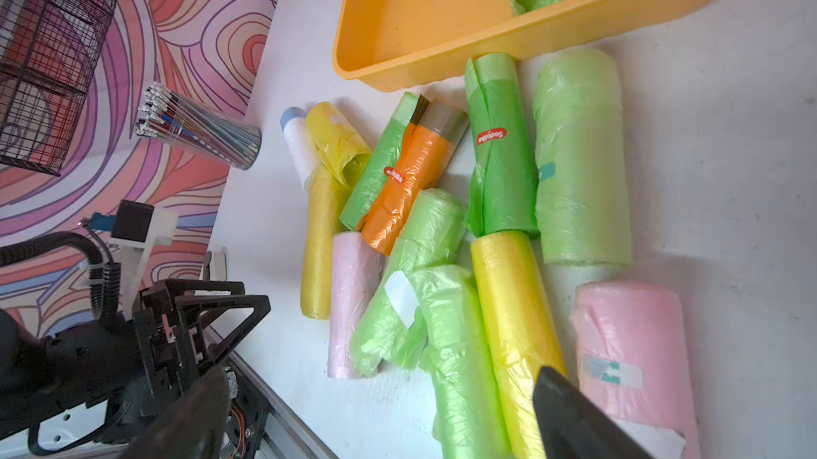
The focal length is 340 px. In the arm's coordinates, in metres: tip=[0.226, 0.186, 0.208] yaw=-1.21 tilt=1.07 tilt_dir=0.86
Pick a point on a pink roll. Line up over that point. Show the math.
Pink roll: pixel (626, 316)
Spot straight below the gripper: (571, 369)
Offset right in the image: about 0.043 m
Offset up in the image: about 0.027 m
Image right, in the arm's axes = (cos(yaw), sin(yaw)) = (cos(-1.21), sin(-1.21)) = (0.353, -0.936)
Image up, in the arm's axes = (-sin(yaw), cos(yaw)) = (0.936, 0.353)
Move = offset right * image right + offset up * image up = 0.043 * (0.353, -0.936) + 0.027 * (0.936, 0.353) = (0.040, -0.031) m
Target = tip + move = (0.226, 0.186) + (0.040, -0.031) = (0.266, 0.155) m
Length of the move = sqrt(0.040^2 + (-0.031)^2) = 0.051 m
Already lined up (within 0.02 m)? 0.051 >= 0.02, so no
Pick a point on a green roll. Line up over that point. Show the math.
Green roll: pixel (579, 150)
Spot straight below the gripper: (571, 369)
Offset right in the image: about 0.041 m
Offset up in the image: about 0.123 m
Image right, in the arm's axes = (cos(yaw), sin(yaw)) = (cos(-1.21), sin(-1.21)) = (0.353, -0.936)
Image up, in the arm's axes = (-sin(yaw), cos(yaw)) = (0.936, 0.353)
Move = offset right * image right + offset up * image up = 0.041 * (0.353, -0.936) + 0.123 * (0.936, 0.353) = (0.130, 0.005) m
Target = tip + move = (0.226, 0.186) + (0.130, 0.005) = (0.356, 0.191) m
Length of the move = sqrt(0.130^2 + 0.005^2) = 0.130 m
Already lined up (within 0.02 m)? 0.130 >= 0.02, so no
